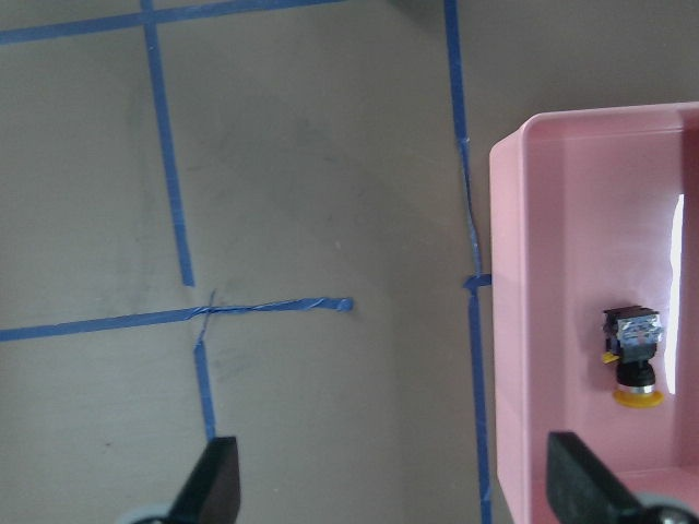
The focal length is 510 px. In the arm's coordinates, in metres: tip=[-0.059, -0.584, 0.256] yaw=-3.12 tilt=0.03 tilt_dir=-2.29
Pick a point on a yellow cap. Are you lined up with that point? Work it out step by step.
Yellow cap: pixel (639, 401)
Going straight down, the gripper lands at: (362, 307)
Error right in the picture ≈ 0.221 m
Error up in the picture ≈ -0.079 m
Picture right, in the arm's axes = (cos(yaw), sin(yaw)) = (cos(-3.12), sin(-3.12)) = (-1.000, -0.022)
Picture up, in the arm's axes = (-sin(yaw), cos(yaw)) = (0.022, -1.000)
Move = error right * picture right + error up * picture up = 0.221 * (-1.000, -0.022) + (-0.079) * (0.022, -1.000) = (-0.223, 0.074) m
New position = tip + move = (-0.059, -0.584) + (-0.223, 0.074) = (-0.282, -0.510) m
Distance to move = sqrt((-0.223)^2 + 0.074^2) = 0.235 m
Lined up (within 0.02 m)? 0.235 >= 0.02, so no
